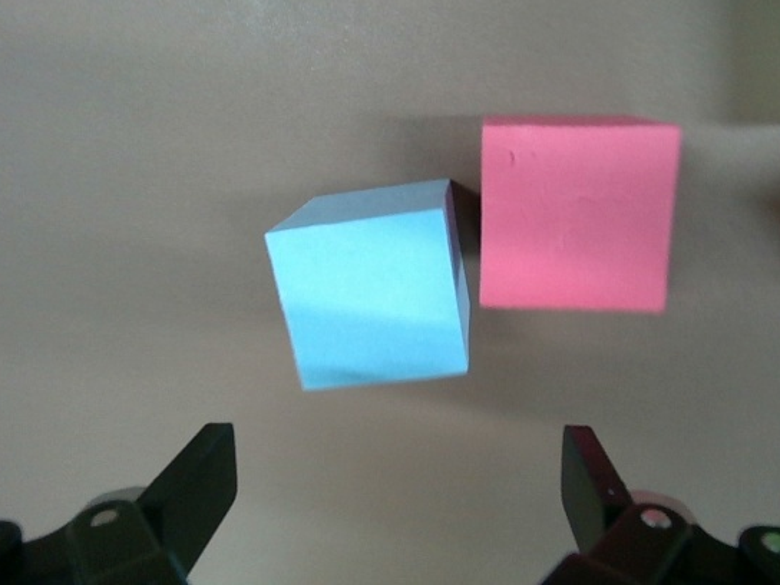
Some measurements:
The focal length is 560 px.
Prompt: Need to know: does aligning with the light blue block located at <366, 261> require a leftward move of the jaws?
Response: Yes.

Prompt: What vertical offset, in the gripper frame, lies between the light blue block located at <366, 261> and the gripper's approach axis in metres? Digits only. Count down as positive.
Response: -0.056

Prompt: How far must I push the gripper forward so the fingertips line up with the light blue block located at <366, 261> in metres? Digits only.
Response: 0.021

Prompt: Compute the lateral displacement of the pink block located at <577, 187> from the center of the fingertips. I need it in metres. Digits only. Positive means right.
Response: +0.054

Prompt: How much more must the gripper move forward for its fingers to be level with the pink block located at <577, 187> in metres? Digits only.
Response: 0.014

